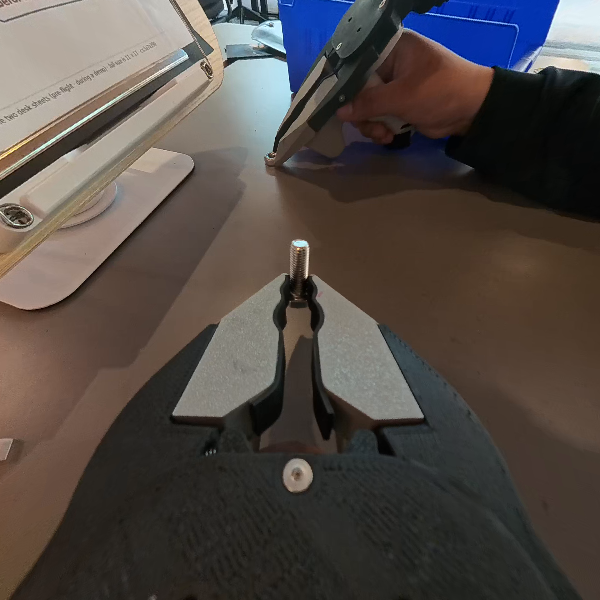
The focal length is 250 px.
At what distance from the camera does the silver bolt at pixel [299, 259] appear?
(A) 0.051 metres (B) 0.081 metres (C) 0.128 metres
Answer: (C) 0.128 metres
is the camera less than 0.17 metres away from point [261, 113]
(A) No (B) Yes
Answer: (A) No
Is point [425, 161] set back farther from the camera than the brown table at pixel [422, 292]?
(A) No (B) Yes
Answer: (B) Yes
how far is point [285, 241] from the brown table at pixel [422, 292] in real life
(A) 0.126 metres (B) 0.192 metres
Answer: (A) 0.126 metres
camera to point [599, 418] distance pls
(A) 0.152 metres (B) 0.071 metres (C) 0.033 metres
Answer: (A) 0.152 metres
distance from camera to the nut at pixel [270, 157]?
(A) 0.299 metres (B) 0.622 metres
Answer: (A) 0.299 metres
